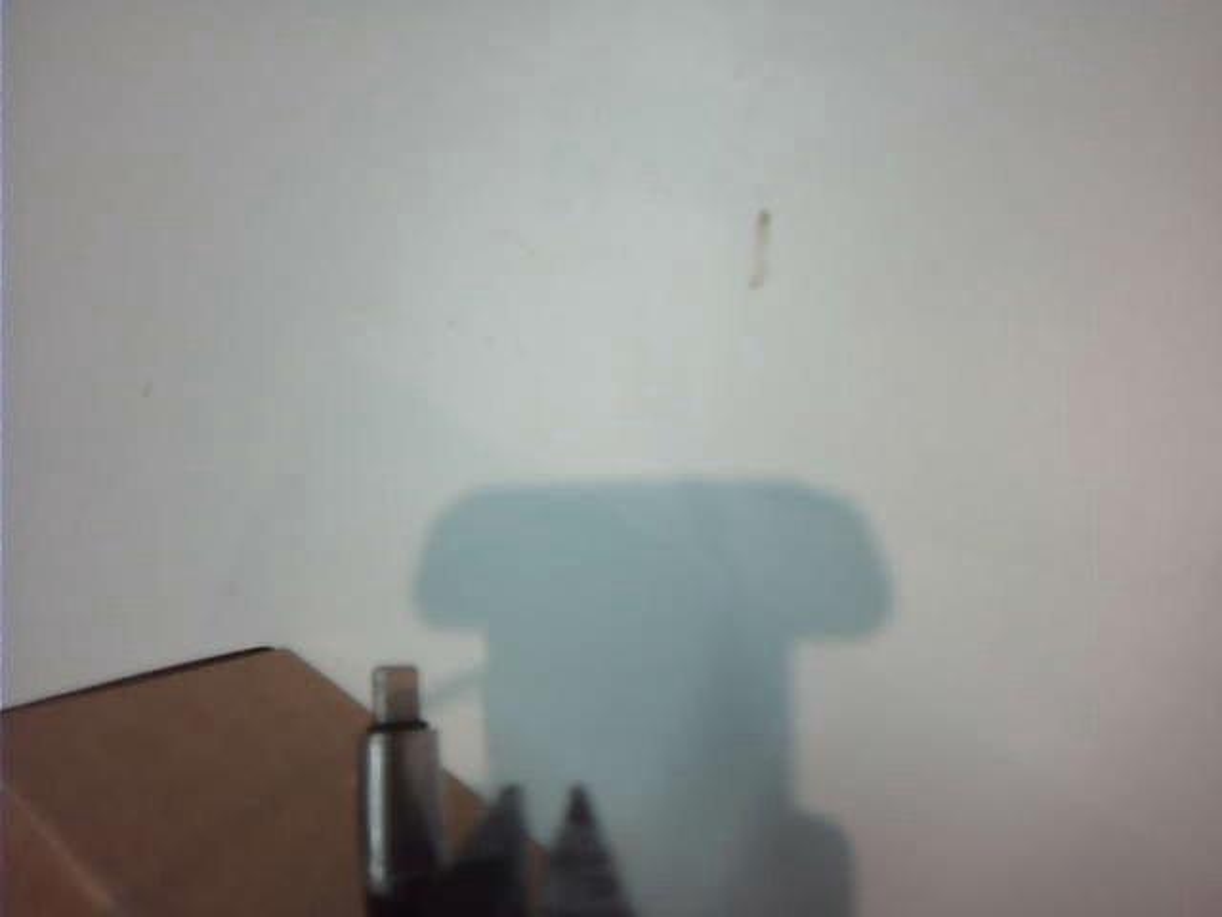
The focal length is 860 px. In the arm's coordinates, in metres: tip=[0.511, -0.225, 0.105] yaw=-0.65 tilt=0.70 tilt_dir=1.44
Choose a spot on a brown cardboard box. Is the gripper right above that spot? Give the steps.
Brown cardboard box: at (172, 784)
Spot straight below the gripper: (711, 709)
Error right in the picture ~ -0.067 m
Error up in the picture ~ -0.008 m
Picture right, in the arm's axes = (cos(yaw), sin(yaw)) = (cos(-0.65), sin(-0.65)) = (0.796, -0.605)
Picture up, in the arm's axes = (-sin(yaw), cos(yaw)) = (0.605, 0.796)
Move = error right * picture right + error up * picture up = -0.067 * (0.796, -0.605) + (-0.008) * (0.605, 0.796) = (-0.058, 0.034) m
New position = tip + move = (0.511, -0.225) + (-0.058, 0.034) = (0.453, -0.191) m
Length of the move = sqrt((-0.058)**2 + 0.034**2) = 0.067 m
Lined up (within 0.02 m)? 0.067 >= 0.02, so no
